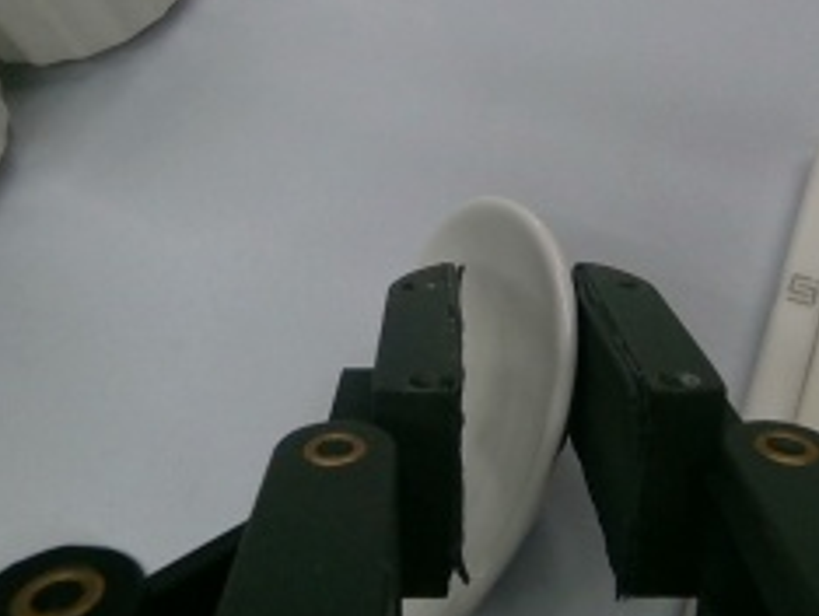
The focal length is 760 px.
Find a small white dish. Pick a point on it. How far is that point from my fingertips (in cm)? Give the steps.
Where the fingertips would meet: at (513, 327), depth ≈ 11.2 cm
Small white dish: at (495, 239), depth ≈ 10.5 cm
Forward = object depth - fingertip depth = 10.5 - 11.2 = -0.7 cm
Right of the fingertips ≈ -0.3 cm
Down from the fingertips ≈ -1.2 cm
Total distance = √(forward² + right² + down²) = √((-0.7)² + (-0.3)² + (-1.2)²) = 1.4 cm
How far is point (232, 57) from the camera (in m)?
0.167
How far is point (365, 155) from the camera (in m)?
0.150
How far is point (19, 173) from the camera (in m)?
0.159
